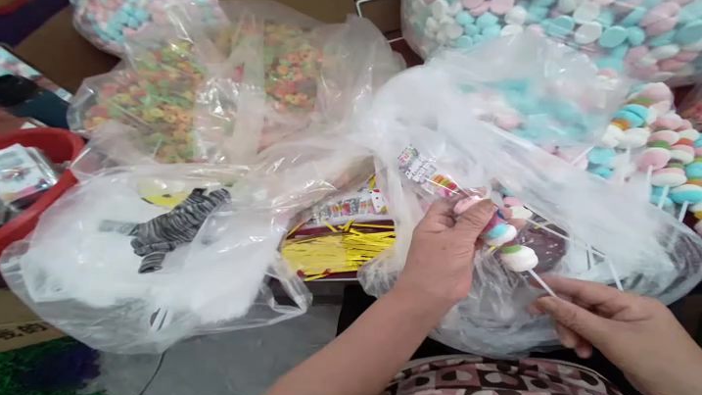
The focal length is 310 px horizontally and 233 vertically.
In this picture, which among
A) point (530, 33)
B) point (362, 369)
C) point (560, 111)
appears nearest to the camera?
point (362, 369)

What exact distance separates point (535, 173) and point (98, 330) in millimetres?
484

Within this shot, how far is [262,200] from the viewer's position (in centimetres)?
36.5

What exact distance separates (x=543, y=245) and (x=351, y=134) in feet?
0.902

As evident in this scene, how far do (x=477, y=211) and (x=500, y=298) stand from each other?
126 mm

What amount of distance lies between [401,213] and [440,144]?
0.359 feet

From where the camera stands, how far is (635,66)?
34.0 centimetres

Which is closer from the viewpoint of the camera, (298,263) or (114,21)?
(298,263)

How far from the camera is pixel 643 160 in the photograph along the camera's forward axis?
296 mm

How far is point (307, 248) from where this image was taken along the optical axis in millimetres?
376

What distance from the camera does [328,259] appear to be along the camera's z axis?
0.358 metres

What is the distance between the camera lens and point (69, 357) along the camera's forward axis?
1078 mm

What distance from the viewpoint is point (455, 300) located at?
0.765 feet

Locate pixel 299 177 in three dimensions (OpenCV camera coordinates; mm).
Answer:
(-59, -30, 371)

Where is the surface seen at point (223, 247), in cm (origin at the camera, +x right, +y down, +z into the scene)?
(-13.7, 7.4, 34.8)

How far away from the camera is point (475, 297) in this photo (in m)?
0.285

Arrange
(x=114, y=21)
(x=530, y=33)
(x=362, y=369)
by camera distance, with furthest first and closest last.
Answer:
(x=114, y=21), (x=530, y=33), (x=362, y=369)

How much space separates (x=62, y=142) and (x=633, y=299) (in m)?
0.703

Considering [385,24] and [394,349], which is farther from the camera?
[385,24]

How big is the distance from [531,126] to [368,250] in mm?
265

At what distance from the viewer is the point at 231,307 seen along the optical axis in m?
0.331

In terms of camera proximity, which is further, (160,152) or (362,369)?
(160,152)

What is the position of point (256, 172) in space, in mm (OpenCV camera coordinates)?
(-106, -36, 366)
